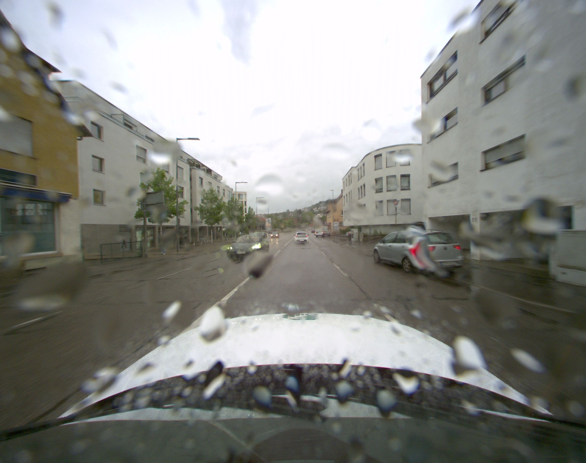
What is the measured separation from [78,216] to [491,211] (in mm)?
19028

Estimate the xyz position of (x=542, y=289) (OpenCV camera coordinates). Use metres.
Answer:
(5.91, 1.41, 5.28)

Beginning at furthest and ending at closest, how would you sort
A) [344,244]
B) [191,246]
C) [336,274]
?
[191,246]
[344,244]
[336,274]

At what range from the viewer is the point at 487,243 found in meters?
10.0

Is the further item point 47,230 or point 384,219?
point 384,219

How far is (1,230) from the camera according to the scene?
25.8 feet

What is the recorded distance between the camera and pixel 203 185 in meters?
42.2

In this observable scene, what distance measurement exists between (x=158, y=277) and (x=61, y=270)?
18.3 ft

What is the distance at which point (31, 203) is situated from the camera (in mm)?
10493

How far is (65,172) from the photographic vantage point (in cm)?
1018

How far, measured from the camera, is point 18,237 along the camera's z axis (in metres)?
8.64

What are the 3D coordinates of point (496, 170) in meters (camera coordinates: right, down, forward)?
(8.31, -2.47, 9.15)

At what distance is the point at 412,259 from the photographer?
768cm

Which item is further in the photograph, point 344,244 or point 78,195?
point 344,244

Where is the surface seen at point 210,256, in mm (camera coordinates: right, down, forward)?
(-5998, 1783, 15188)

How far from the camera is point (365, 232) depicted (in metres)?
28.1

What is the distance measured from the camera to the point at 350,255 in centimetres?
1367

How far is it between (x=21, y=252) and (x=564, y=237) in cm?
1805

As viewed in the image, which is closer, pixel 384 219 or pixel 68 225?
pixel 68 225

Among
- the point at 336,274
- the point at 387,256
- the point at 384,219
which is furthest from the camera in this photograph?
the point at 384,219

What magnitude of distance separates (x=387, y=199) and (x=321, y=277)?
72.3 ft

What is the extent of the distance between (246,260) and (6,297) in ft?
26.8

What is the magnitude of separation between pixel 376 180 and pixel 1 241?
1140 inches
